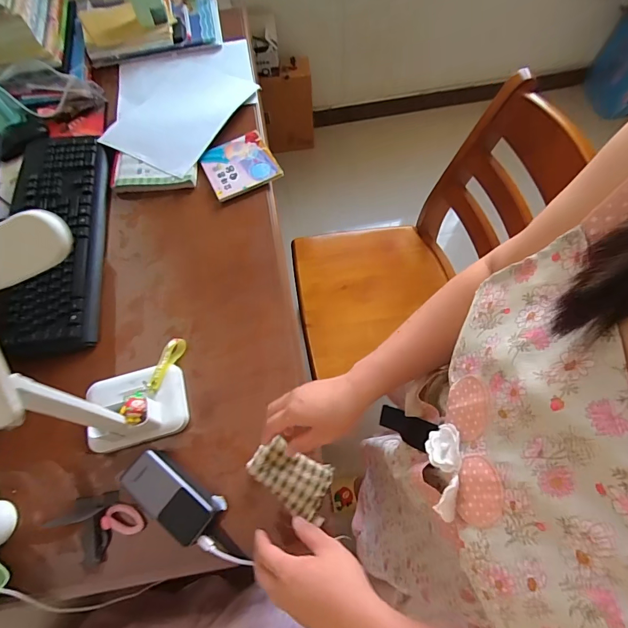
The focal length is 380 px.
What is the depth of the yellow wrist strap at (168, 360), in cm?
57.4
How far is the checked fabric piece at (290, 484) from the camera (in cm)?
51.6
